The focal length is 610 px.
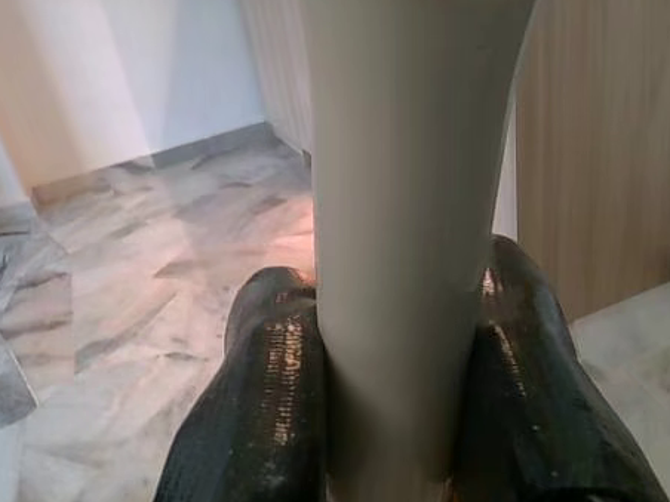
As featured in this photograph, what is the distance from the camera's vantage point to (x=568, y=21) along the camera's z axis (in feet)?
3.23

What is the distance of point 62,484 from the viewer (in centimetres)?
114.9

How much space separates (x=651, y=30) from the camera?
1054 mm

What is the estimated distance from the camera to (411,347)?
69 mm

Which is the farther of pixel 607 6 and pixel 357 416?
pixel 607 6

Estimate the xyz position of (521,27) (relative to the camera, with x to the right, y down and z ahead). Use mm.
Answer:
(18, -22, 61)

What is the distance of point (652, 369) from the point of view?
1.15m

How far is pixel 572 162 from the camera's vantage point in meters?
1.12

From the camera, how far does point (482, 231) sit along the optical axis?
0.07 m

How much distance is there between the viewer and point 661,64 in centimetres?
109.7

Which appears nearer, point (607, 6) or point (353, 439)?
point (353, 439)

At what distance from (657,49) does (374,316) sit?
121.5cm

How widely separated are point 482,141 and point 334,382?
0.112ft

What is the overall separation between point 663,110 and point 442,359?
1.26m

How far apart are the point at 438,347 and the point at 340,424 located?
18 millimetres

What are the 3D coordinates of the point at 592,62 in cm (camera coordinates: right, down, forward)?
(43.8, -32.1, 103.8)

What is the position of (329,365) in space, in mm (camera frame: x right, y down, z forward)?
(-1, 14, 75)

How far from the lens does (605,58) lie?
1044 mm

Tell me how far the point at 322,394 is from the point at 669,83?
1265mm

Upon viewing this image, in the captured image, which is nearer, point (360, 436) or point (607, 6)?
point (360, 436)
